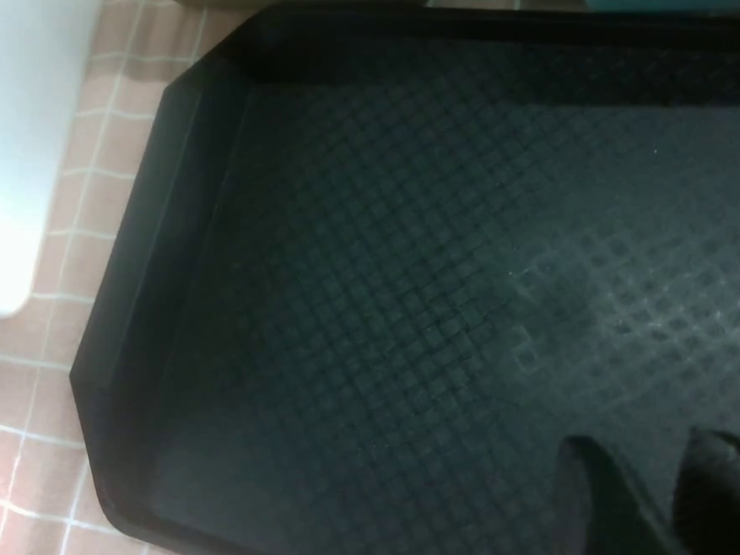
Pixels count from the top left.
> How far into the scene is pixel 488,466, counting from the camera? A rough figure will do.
It's 357 millimeters away.
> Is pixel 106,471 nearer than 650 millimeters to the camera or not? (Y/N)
Y
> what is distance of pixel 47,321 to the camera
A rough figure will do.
Pixel 47,321 sits about 459 millimeters away.
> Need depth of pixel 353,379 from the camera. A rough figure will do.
Roughly 389 millimeters from the viewpoint.
